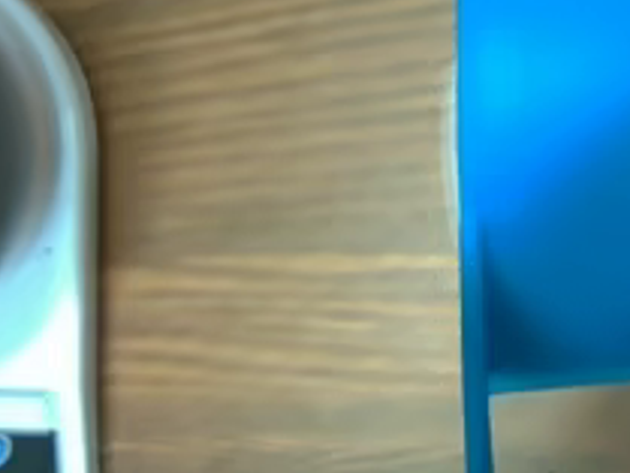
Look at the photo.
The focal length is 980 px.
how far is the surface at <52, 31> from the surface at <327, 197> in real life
approximately 11.8 centimetres
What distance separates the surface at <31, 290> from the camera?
approximately 38.1 centimetres
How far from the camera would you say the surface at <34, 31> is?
approximately 38.0 centimetres
